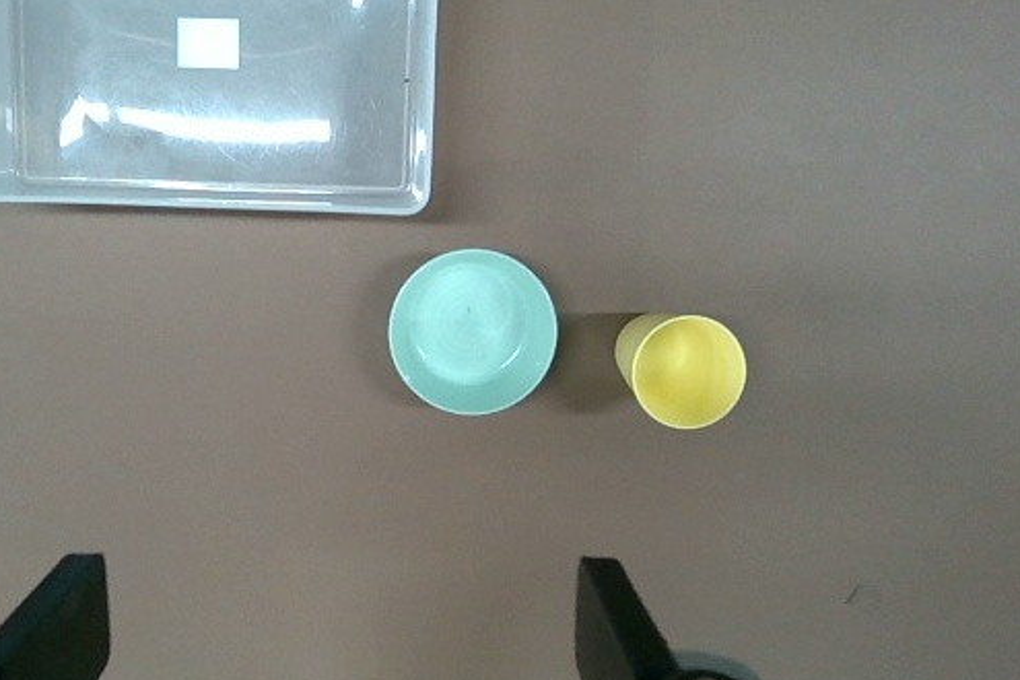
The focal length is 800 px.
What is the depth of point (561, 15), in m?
0.580
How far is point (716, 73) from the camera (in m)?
0.584
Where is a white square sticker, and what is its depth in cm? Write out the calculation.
Pixel: (205, 38)
Edges: (178, 43), (238, 43)
Size in pixels = 238 - 178 = 60 px
Physical size ≈ 4.4 cm
Depth = focal length × physical size / size in pixels = 800 × 4.4 / 60 = 58.7 cm
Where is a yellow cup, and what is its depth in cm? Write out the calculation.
Pixel: (681, 361)
Edges: (621, 370), (744, 370)
Size in pixels = 744 - 621 = 123 px
Physical size ≈ 8.2 cm
Depth = focal length × physical size / size in pixels = 800 × 8.2 / 123 = 53.3 cm
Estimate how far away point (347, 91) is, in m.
0.590
